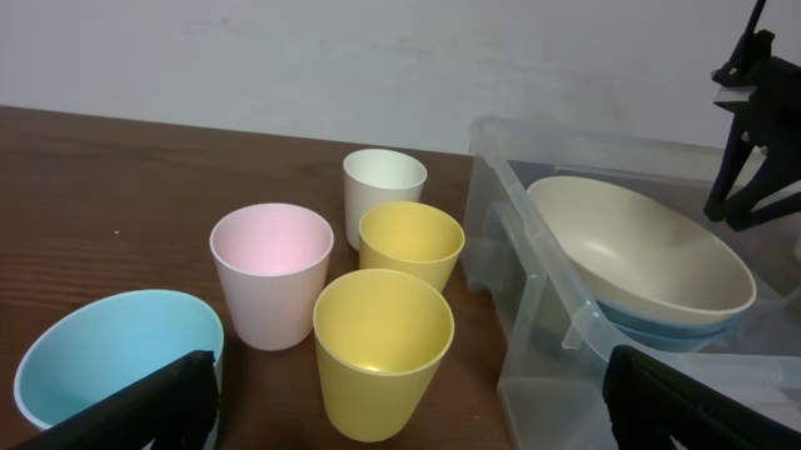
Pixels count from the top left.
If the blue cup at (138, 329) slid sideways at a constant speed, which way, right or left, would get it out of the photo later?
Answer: right
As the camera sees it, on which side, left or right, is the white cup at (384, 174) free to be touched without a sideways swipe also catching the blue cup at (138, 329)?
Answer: right
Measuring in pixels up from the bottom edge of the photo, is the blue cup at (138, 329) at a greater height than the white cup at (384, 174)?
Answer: no
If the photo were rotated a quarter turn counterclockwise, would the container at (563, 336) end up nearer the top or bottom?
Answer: top
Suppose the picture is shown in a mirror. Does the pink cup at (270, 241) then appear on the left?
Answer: no
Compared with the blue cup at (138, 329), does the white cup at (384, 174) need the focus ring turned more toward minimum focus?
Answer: no
